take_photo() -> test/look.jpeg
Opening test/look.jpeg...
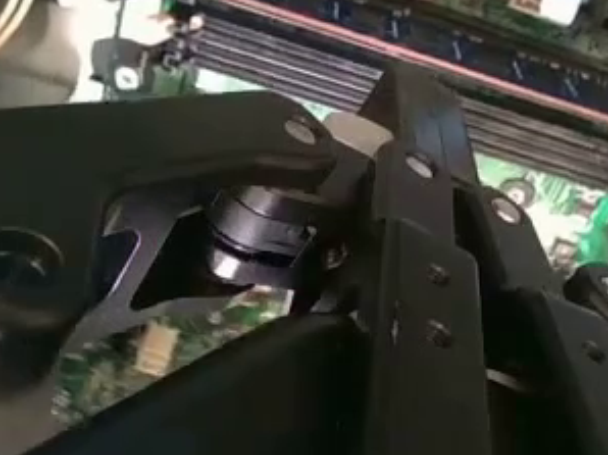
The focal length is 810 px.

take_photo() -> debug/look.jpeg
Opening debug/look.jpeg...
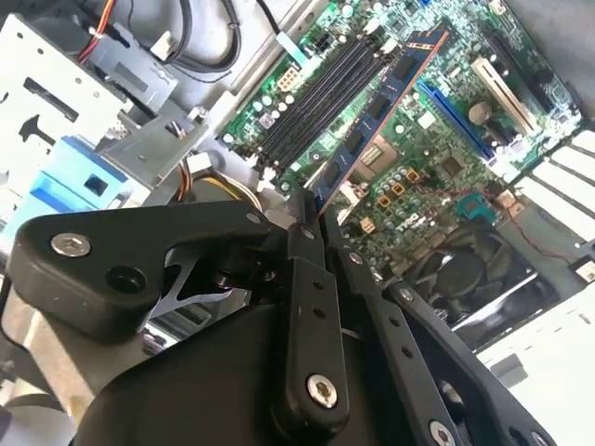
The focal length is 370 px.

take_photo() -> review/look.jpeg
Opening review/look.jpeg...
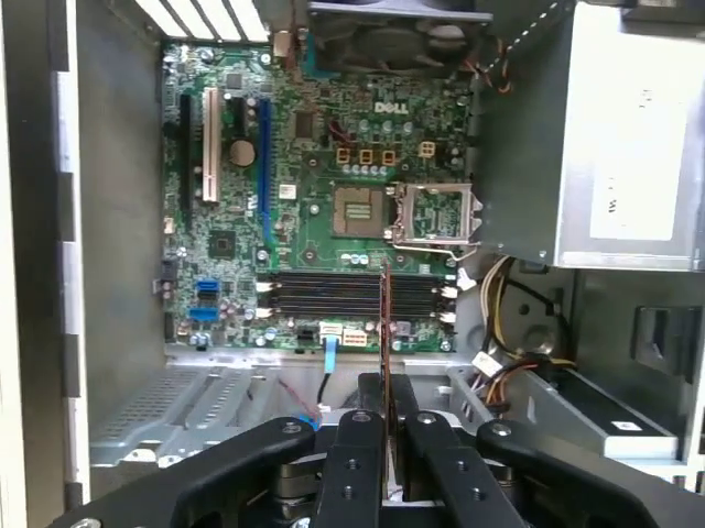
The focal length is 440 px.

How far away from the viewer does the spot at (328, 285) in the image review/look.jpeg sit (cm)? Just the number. 36.0
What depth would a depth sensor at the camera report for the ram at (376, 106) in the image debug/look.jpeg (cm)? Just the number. 14.4
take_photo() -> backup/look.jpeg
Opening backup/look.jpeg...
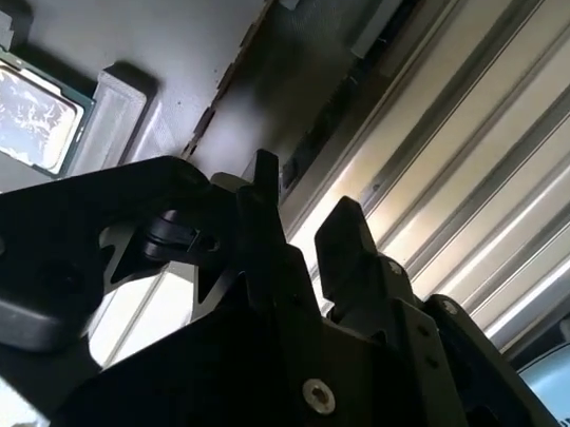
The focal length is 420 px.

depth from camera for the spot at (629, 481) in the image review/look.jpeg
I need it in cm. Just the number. 8.2
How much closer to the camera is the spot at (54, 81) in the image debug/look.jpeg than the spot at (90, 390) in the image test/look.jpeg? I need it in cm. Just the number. 10.8
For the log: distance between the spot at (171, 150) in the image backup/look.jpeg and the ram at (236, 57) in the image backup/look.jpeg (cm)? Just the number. 4.4
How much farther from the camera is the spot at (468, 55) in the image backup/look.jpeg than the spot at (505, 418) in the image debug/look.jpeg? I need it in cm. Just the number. 7.6
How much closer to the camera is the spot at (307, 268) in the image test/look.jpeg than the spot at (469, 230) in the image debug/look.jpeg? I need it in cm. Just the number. 21.3
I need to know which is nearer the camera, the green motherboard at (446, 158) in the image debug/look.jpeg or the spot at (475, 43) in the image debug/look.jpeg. spot at (475, 43) in the image debug/look.jpeg
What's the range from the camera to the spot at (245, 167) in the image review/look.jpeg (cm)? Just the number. 35.1
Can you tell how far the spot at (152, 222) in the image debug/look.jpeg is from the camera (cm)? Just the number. 8.7
